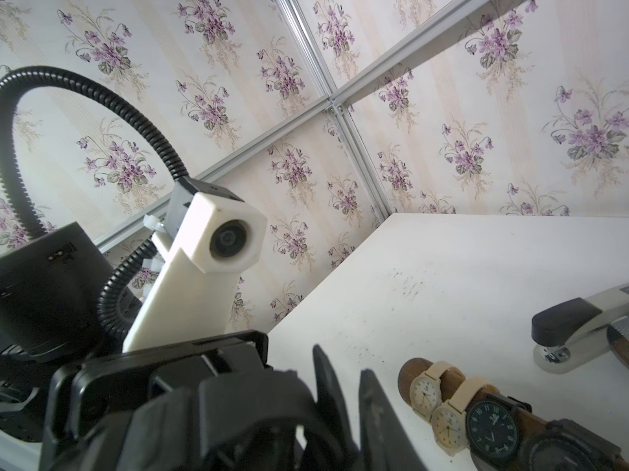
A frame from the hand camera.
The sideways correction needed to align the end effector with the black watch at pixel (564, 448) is sixteen centimetres to the right.
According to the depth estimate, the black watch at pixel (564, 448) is eighteen centimetres from the camera.
